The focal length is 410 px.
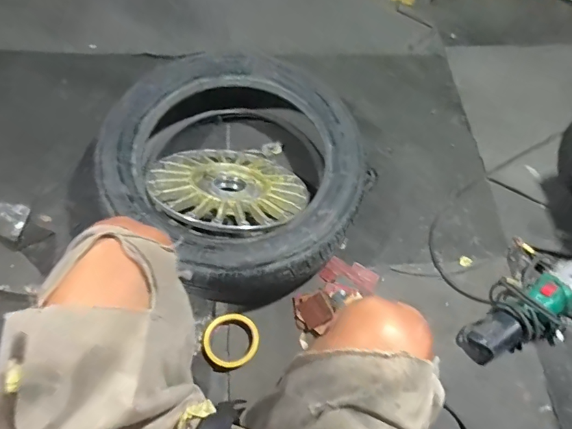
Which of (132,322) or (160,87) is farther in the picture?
(160,87)

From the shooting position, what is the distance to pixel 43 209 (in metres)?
0.908

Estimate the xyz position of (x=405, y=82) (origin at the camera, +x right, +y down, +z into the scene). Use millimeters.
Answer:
(315, -346, 1075)

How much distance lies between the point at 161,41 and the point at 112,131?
67.8 cm

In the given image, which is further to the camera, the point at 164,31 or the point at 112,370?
the point at 164,31

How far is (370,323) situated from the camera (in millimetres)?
383

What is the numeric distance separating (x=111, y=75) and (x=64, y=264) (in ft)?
2.924

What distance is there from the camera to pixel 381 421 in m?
0.359

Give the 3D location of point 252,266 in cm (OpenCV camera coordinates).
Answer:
(-5.5, 8.6, 68.6)

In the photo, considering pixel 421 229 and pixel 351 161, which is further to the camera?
pixel 421 229

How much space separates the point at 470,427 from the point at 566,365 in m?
0.220

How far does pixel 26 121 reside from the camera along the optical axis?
1.052 metres

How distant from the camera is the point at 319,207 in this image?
752mm

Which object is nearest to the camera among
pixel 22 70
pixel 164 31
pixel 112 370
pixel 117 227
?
pixel 112 370

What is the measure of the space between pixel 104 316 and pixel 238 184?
0.482m

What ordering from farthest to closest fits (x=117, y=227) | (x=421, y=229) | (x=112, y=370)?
(x=421, y=229), (x=117, y=227), (x=112, y=370)

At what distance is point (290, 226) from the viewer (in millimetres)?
741

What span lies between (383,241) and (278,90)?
39.8cm

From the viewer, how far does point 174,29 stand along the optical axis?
4.364 feet

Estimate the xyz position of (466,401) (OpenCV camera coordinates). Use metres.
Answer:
(0.348, 0.359, 0.782)

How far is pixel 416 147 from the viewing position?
1010 mm

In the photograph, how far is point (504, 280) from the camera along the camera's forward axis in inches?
33.69

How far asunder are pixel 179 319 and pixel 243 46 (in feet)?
2.982
